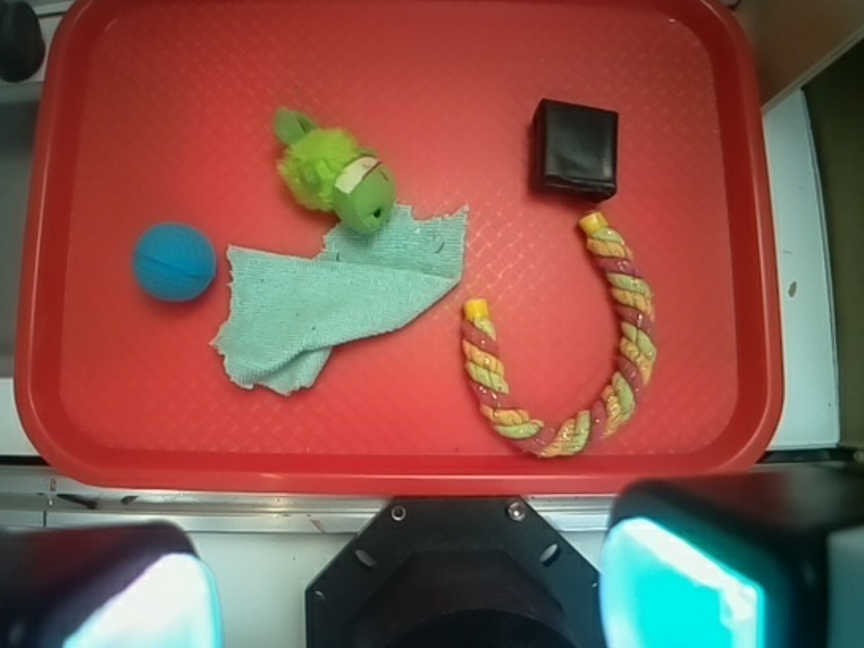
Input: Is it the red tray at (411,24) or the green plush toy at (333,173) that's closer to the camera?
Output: green plush toy
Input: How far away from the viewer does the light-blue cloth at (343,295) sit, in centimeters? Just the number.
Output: 26.4
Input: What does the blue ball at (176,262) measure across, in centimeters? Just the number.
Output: 3.9
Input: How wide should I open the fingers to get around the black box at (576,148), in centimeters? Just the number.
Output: 4.3
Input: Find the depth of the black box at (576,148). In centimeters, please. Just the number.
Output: 26.3
